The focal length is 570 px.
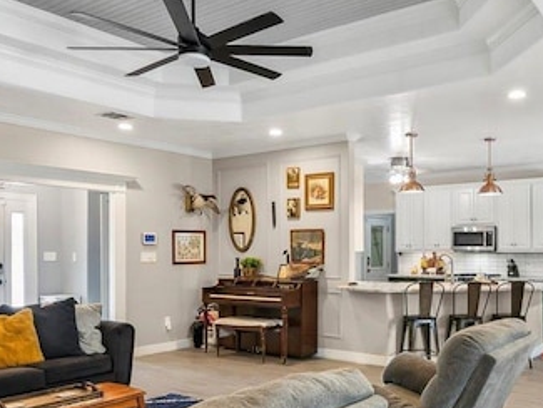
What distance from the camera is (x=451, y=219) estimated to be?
9.20 m

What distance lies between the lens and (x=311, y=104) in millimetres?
5430

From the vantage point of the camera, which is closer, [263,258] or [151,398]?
[151,398]

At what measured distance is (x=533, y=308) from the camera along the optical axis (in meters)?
6.56

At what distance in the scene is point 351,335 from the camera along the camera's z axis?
21.7 ft

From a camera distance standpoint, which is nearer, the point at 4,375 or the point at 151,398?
the point at 4,375

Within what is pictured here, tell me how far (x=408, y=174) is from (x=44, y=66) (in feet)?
12.9

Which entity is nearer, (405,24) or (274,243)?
(405,24)

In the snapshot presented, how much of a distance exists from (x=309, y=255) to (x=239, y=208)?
1.34m

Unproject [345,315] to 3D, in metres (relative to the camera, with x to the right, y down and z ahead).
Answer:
(0.89, 1.33, 6.68)

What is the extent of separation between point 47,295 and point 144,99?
183 inches

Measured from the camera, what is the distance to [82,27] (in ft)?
17.3

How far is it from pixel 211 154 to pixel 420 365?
551 centimetres

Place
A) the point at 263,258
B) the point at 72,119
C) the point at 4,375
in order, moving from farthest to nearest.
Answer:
the point at 263,258, the point at 72,119, the point at 4,375

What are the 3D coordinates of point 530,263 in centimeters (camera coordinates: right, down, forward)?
(414, 94, 860)

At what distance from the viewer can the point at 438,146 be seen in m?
7.21

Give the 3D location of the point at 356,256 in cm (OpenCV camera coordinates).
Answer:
(105, 65, 687)

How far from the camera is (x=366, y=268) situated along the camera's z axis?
34.7ft

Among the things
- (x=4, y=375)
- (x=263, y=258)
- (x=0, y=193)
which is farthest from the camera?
(x=0, y=193)

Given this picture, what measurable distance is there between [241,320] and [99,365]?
7.60ft

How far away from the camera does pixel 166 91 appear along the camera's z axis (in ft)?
20.0

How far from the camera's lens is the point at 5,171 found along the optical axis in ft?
20.7

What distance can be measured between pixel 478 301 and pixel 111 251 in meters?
4.40
